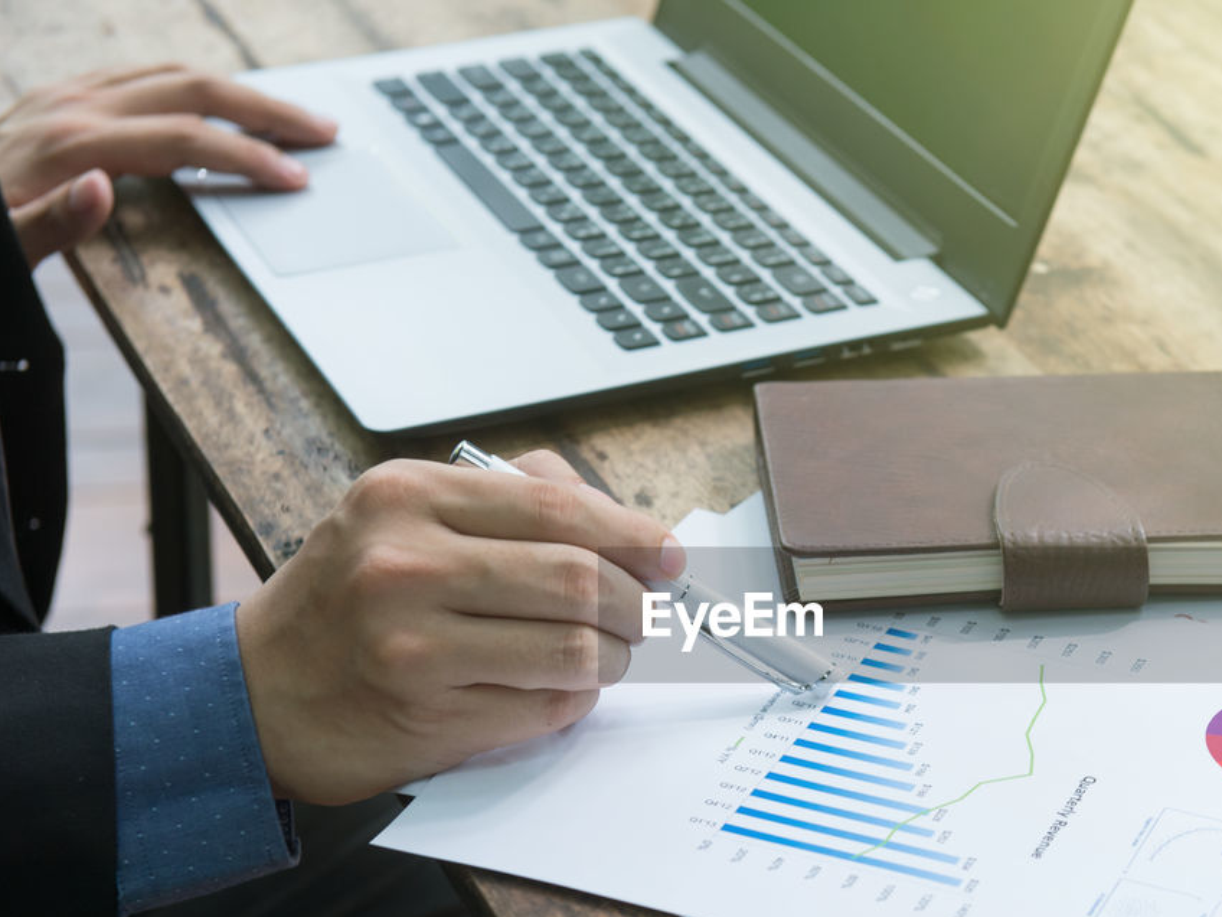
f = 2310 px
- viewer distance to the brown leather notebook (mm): 703
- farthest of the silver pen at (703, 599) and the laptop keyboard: laptop keyboard
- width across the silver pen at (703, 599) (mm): 11
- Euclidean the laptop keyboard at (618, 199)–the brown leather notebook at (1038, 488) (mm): 249
